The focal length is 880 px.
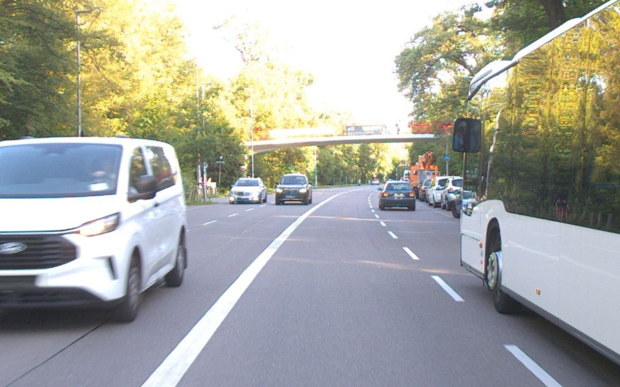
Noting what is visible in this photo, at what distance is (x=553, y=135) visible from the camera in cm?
1058

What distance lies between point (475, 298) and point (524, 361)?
410cm

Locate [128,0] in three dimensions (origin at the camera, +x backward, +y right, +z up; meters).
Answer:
(-45.18, -9.25, 9.36)

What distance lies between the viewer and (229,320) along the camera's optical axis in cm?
961

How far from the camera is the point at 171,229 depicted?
37.9ft

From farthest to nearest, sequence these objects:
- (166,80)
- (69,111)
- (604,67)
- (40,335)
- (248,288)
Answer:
(166,80)
(69,111)
(248,288)
(40,335)
(604,67)

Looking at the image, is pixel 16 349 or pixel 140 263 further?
pixel 140 263

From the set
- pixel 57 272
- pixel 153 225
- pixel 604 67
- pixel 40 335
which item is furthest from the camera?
pixel 153 225

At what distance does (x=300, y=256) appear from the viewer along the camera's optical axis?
1739cm

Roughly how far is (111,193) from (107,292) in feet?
3.96

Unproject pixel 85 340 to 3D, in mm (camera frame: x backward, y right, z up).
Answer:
(-8313, -2082, -1301)

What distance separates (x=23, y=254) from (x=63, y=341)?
153cm

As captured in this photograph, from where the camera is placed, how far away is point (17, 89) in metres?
35.1

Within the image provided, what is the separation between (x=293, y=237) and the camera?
23.2 metres

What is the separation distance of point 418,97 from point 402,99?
195 cm

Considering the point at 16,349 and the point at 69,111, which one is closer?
the point at 16,349

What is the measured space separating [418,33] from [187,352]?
68580 millimetres

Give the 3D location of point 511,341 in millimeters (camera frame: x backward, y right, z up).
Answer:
(-8648, 1982, -1385)

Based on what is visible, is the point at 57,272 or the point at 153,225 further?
the point at 153,225

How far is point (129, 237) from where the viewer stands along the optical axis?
9691mm

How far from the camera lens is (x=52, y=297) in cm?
958

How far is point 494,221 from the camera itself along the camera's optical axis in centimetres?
1057

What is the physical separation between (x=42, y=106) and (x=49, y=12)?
9.56m
